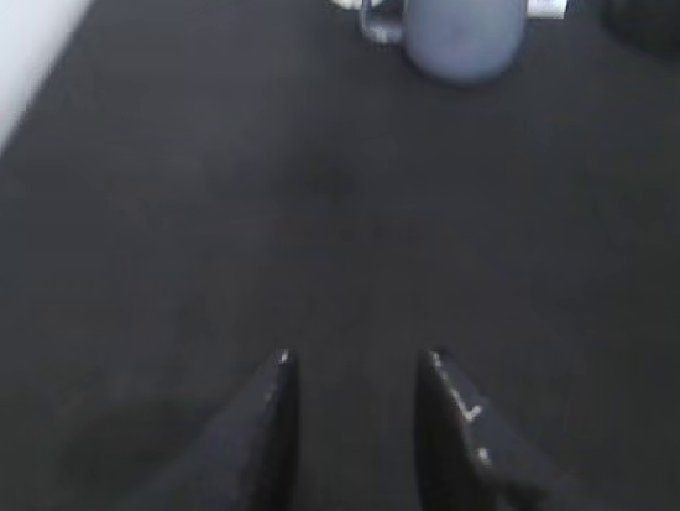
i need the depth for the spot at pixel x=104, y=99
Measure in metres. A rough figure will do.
0.44
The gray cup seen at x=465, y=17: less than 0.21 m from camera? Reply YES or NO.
NO
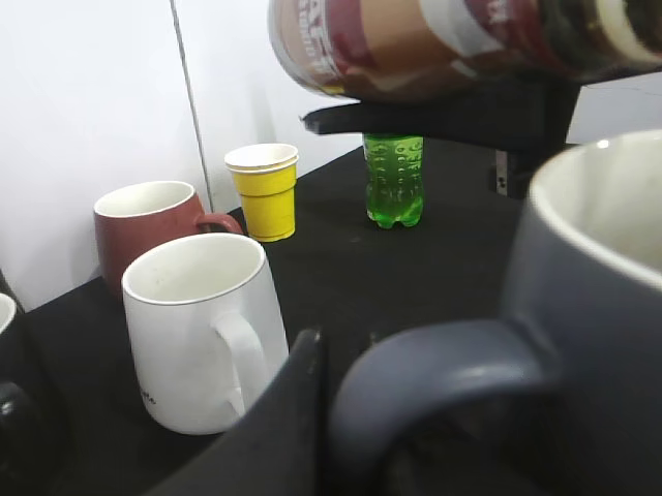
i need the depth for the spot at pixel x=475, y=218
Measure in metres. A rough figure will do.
0.51
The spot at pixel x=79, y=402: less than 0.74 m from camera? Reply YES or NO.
YES
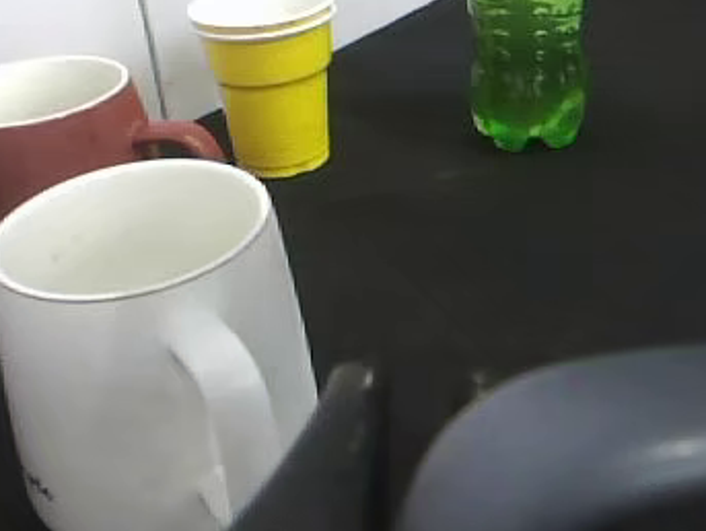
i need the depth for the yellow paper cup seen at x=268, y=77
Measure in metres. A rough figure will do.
0.48
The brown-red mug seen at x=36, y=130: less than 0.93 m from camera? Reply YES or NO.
YES
